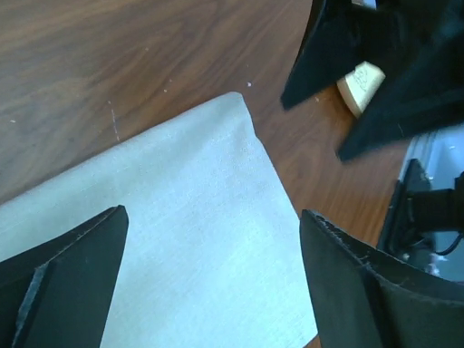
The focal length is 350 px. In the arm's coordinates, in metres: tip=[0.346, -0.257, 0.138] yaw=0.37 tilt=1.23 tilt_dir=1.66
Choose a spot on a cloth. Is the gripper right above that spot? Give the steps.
Cloth: pixel (210, 297)
Where the gripper would land: (103, 234)
Error right in the picture ~ 0.093 m
Error up in the picture ~ -0.045 m
Picture right, in the arm's axes = (cos(yaw), sin(yaw)) = (cos(0.37), sin(0.37)) = (0.932, 0.362)
Picture up, in the arm's axes = (-sin(yaw), cos(yaw)) = (-0.362, 0.932)
Move = error right * picture right + error up * picture up = 0.093 * (0.932, 0.362) + (-0.045) * (-0.362, 0.932) = (0.103, -0.008) m
Goal = tip + move = (0.346, -0.257) + (0.103, -0.008) = (0.449, -0.265) m
Distance to move = sqrt(0.103**2 + (-0.008)**2) = 0.103 m
Lined up (within 0.02 m)? 0.103 >= 0.02, so no
